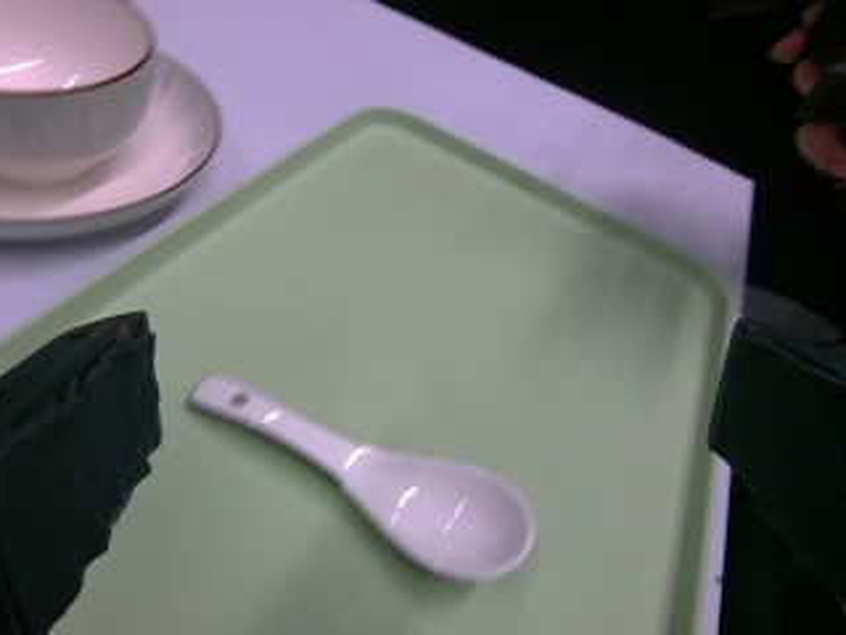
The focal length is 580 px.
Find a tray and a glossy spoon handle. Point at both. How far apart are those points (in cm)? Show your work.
Tray: pixel (463, 318), depth: about 29.3 cm
Glossy spoon handle: pixel (223, 395), depth: about 22.0 cm
Gap in the image plane: about 10.7 cm
Depth gap = 29.3 - 22.0 = 7.3 cm
Total distance = sqrt(gap in the image plane^2 + depth gap^2) = sqrt(10.7^2 + 7.3^2) = 13.0 cm
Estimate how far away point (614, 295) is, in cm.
33.8
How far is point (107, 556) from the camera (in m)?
0.179
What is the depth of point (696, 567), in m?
0.219
